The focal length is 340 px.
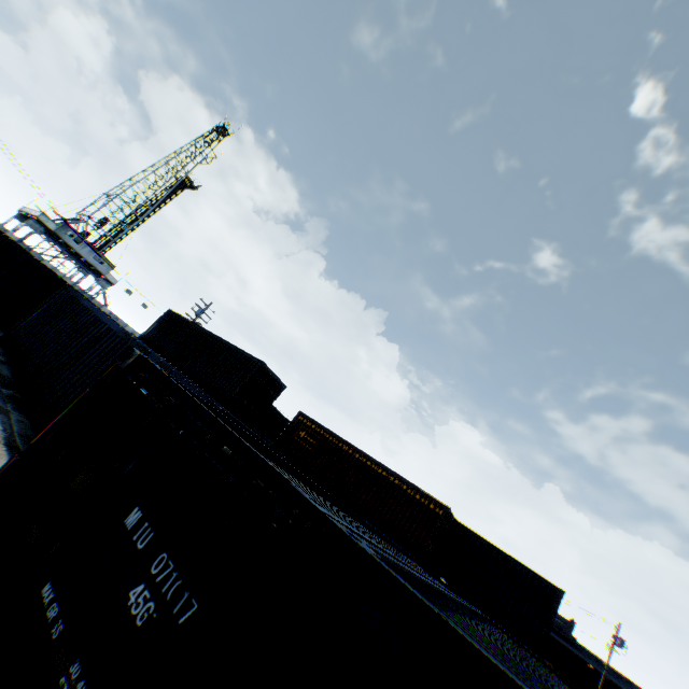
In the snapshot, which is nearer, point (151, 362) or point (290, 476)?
point (151, 362)

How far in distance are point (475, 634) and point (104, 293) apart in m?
60.3

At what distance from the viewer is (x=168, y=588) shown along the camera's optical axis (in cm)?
175

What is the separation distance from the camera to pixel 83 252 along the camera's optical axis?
138ft

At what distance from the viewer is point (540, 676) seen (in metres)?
4.34

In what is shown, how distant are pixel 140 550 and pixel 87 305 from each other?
12.8 metres

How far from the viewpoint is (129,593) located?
1.81 m

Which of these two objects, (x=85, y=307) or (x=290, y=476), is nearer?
(x=290, y=476)

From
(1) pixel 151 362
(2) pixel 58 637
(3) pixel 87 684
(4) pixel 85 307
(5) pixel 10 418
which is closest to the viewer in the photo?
(3) pixel 87 684

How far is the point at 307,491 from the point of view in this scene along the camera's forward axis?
4.50 meters

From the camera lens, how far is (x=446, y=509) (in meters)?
18.1

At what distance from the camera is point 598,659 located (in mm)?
43938

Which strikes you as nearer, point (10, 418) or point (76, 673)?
point (76, 673)

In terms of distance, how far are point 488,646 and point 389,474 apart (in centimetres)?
1827

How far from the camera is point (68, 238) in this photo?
133 feet

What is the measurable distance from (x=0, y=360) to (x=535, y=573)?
2414 cm

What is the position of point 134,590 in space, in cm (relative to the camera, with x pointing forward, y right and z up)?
(181, -111, -129)

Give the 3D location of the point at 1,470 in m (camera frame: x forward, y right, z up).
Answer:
(2.78, -2.77, -1.02)

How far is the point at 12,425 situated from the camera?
25.1ft

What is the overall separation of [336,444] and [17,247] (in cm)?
1910

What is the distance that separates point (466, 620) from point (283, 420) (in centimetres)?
3636

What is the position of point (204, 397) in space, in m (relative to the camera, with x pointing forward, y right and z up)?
(6.85, -2.79, -1.06)

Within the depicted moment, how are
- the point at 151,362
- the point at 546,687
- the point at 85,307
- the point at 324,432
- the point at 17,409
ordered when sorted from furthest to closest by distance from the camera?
the point at 324,432
the point at 85,307
the point at 17,409
the point at 546,687
the point at 151,362
